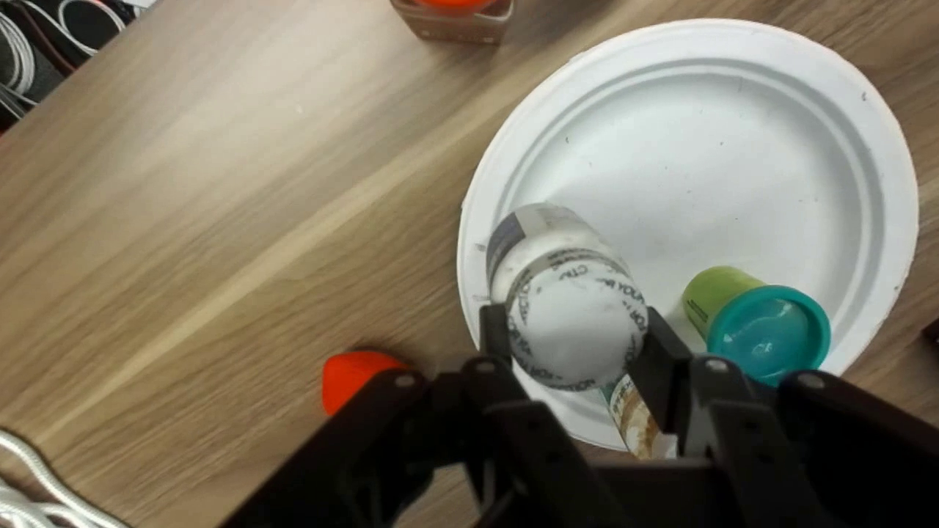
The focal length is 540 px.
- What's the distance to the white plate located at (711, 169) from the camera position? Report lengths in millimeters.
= 265
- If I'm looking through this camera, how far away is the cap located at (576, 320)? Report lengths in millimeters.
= 150
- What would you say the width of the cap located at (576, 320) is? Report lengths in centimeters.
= 3.9
